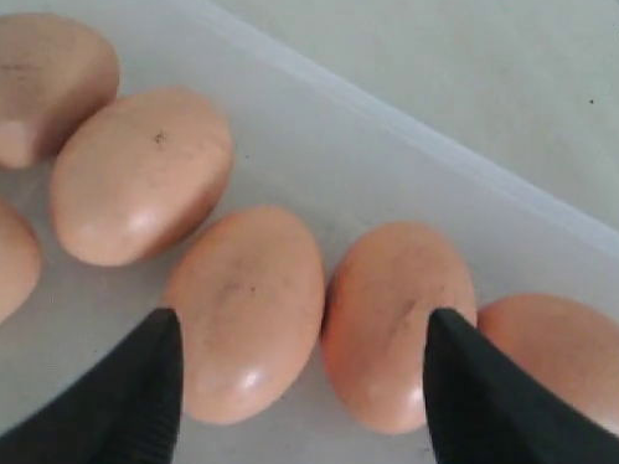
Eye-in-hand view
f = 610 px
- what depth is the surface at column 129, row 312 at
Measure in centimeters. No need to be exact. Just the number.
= 19
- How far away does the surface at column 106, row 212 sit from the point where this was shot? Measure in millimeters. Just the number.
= 158
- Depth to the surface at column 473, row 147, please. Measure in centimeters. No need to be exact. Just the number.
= 24
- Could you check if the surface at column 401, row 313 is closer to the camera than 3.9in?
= No.
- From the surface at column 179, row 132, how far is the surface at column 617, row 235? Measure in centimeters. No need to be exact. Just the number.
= 17
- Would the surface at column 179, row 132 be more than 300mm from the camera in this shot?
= No.
